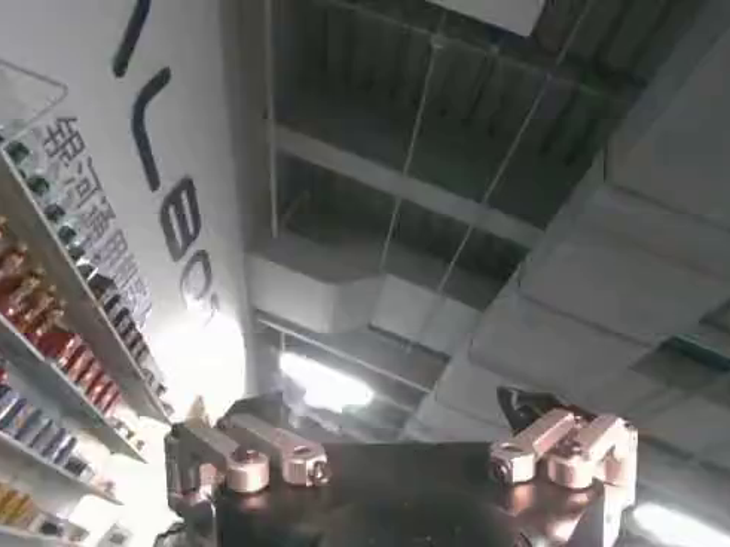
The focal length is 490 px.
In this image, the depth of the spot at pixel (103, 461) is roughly 147.6 in.
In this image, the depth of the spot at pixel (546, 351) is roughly 163.9 in.
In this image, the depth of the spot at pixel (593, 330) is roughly 142.3 in.
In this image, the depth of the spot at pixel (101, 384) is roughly 109.5 in.
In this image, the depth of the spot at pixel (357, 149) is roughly 167.7 in.
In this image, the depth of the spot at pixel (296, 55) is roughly 170.2 in.
